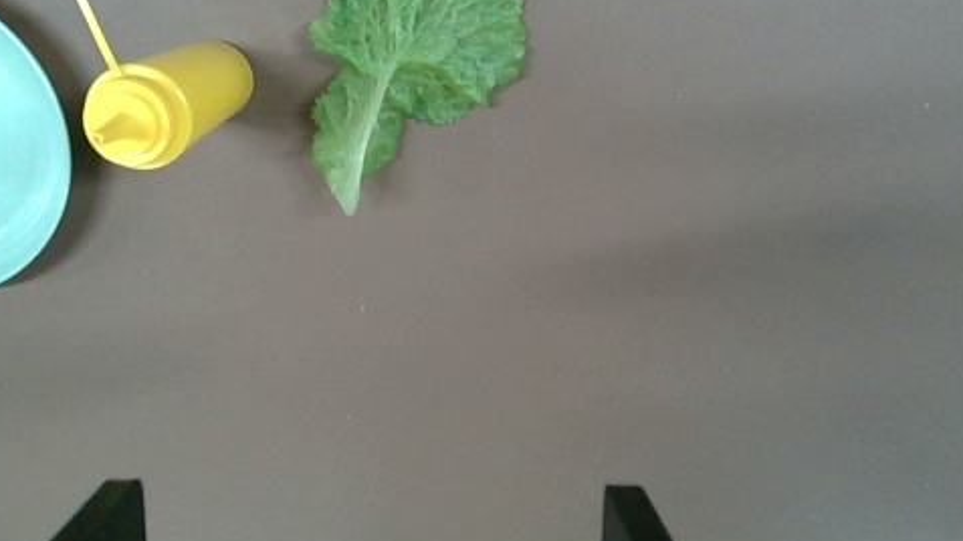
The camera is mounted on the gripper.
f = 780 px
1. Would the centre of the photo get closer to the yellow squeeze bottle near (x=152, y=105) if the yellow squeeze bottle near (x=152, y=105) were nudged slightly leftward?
no
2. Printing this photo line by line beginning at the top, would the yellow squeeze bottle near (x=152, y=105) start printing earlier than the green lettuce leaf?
no
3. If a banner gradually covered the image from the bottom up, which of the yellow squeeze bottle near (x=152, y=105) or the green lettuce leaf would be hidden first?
the yellow squeeze bottle
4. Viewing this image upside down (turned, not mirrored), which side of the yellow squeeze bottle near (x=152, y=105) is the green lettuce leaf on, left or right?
left
